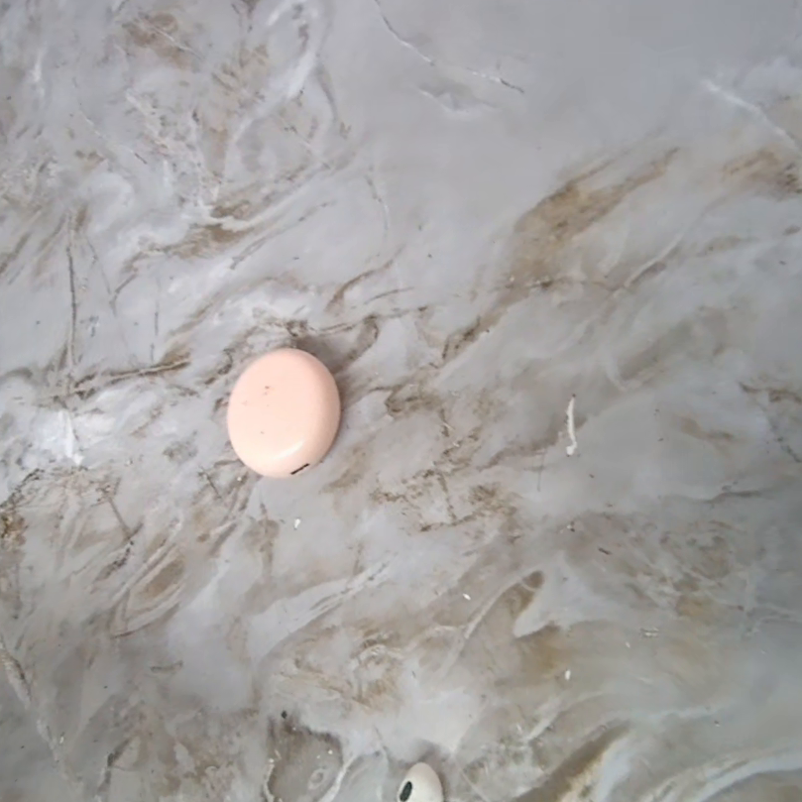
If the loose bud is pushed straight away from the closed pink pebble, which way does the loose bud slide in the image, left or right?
right
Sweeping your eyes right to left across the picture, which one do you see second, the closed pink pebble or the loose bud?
the closed pink pebble
